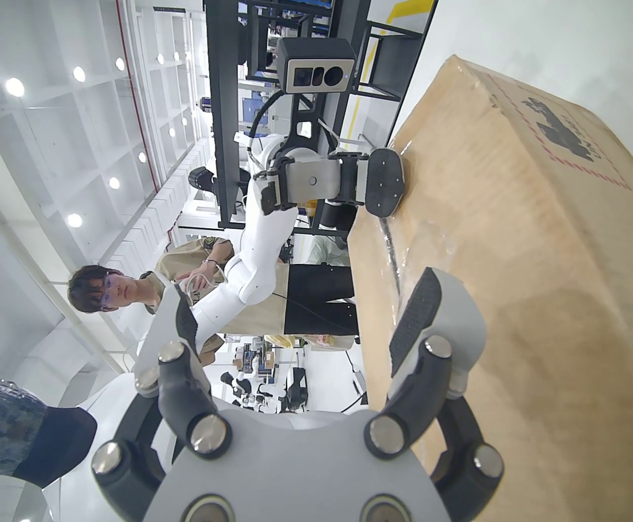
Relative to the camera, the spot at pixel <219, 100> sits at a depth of 58.9 cm.
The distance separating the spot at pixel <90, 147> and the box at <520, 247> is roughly 534.8 cm.
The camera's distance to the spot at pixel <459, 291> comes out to 8.2 cm.
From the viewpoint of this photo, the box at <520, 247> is 11.9 cm away.
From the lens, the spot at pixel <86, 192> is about 358.5 cm away.
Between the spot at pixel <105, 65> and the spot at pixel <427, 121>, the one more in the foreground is the spot at pixel <427, 121>.
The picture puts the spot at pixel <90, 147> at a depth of 354.6 cm.
